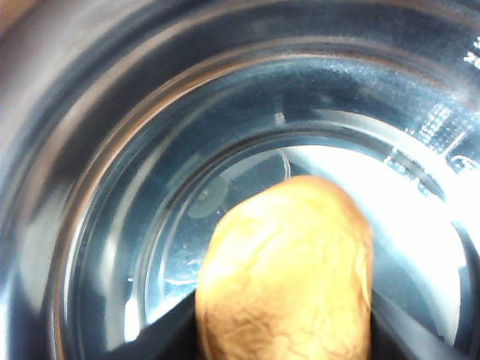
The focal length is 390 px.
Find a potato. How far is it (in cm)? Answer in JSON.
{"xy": [283, 296], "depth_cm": 8.7}
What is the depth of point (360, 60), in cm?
14.4
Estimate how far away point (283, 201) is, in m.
0.096
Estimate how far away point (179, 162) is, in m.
0.169
